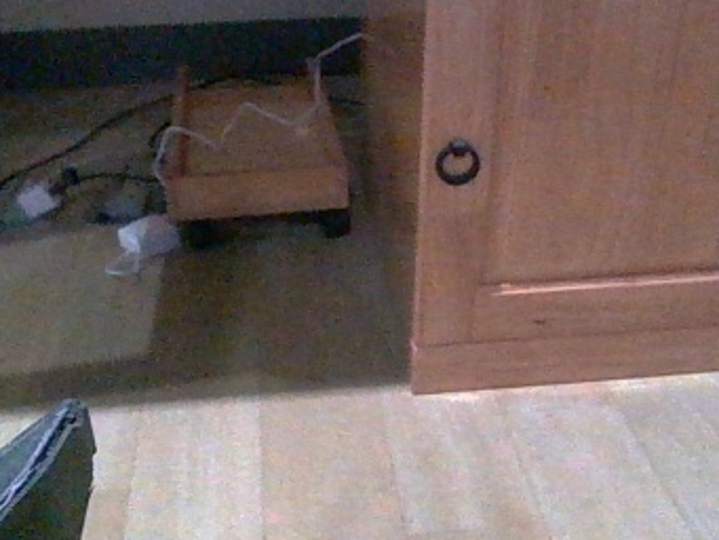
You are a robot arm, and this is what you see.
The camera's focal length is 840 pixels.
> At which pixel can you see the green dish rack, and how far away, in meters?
I can't see the green dish rack here.
> Give the pixel coordinates of the cabinet door.
(644, 133)
> So how far away from us is the surface at (216, 368) in this picture? Report lengths in meters. A rough figure will do. Tell me briefly.
Maybe 0.99 meters.
